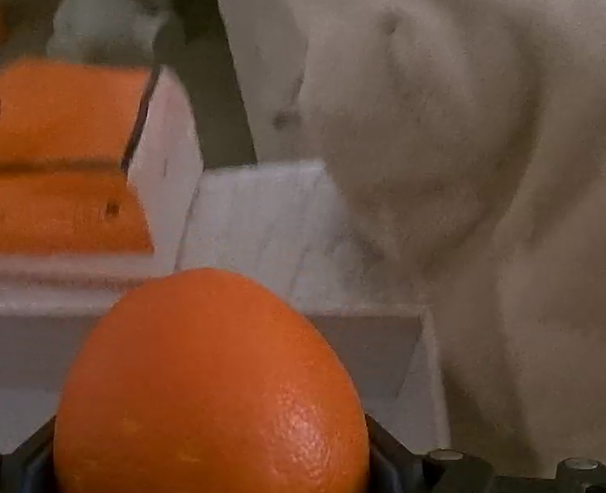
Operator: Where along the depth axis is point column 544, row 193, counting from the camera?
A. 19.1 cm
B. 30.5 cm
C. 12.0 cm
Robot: A
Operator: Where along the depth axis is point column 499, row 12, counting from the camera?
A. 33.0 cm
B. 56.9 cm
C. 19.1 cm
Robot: C
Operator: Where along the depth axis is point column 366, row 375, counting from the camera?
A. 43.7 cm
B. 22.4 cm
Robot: B
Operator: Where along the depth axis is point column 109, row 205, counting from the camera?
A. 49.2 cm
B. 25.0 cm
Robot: B
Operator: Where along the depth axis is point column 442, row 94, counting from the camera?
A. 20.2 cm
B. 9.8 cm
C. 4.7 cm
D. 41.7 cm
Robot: A
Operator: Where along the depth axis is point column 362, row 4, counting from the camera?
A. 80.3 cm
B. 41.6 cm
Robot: B
